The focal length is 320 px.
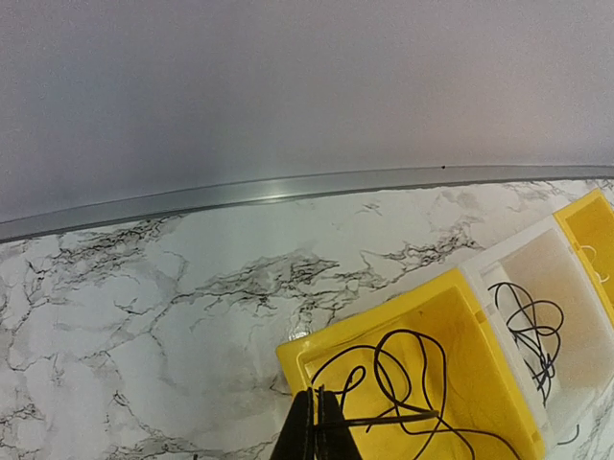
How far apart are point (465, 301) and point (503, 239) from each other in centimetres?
16.6

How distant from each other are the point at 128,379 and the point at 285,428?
0.630ft

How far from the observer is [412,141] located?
0.293 meters

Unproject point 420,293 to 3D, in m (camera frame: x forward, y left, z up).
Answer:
(0.176, -0.061, -0.033)

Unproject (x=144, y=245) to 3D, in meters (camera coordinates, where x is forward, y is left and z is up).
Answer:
(0.248, 0.142, -0.008)

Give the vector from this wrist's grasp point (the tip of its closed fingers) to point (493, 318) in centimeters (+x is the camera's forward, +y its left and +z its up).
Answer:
(7.9, -10.9, 0.3)

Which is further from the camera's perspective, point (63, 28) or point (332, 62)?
point (332, 62)

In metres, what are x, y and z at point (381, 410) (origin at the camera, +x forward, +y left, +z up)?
(0.208, -0.049, -0.126)

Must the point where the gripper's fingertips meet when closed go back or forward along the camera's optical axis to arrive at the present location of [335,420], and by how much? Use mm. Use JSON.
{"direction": "back", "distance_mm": 21}

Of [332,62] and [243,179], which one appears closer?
[332,62]

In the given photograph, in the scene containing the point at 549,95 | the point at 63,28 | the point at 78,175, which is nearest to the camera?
the point at 63,28

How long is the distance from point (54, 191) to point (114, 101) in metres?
0.131

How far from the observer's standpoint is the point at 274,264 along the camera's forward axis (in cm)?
25.6

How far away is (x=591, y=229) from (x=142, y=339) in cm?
44.5

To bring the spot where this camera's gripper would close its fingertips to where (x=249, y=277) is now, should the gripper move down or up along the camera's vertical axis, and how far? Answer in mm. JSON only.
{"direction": "up", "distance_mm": 21}

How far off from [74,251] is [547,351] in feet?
1.468

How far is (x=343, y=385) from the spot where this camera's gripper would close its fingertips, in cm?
13.4

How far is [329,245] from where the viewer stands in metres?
0.270

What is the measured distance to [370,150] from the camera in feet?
0.967

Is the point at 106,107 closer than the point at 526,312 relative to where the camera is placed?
Yes

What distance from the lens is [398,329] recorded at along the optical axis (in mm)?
224

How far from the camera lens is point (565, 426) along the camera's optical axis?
169mm

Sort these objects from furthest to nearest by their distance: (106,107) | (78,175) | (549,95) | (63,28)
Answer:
(549,95) > (78,175) > (106,107) > (63,28)

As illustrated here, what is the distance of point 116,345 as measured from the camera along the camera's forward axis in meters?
0.207

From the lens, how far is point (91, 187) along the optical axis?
0.249 m

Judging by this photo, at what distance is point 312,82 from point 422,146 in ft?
0.472

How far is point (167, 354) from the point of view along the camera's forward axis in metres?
0.211
